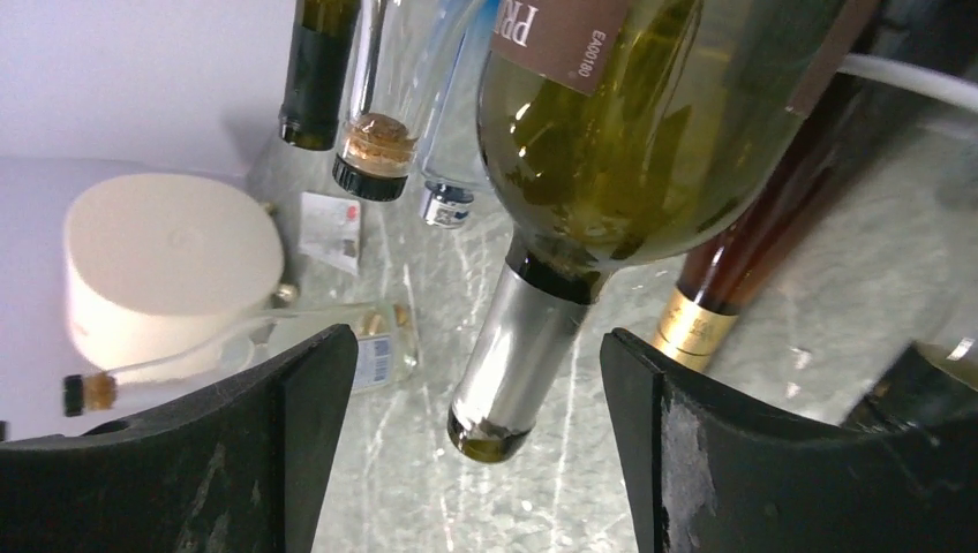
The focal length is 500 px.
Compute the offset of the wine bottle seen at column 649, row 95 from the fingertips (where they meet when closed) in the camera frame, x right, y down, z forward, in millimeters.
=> (34, -52, -58)
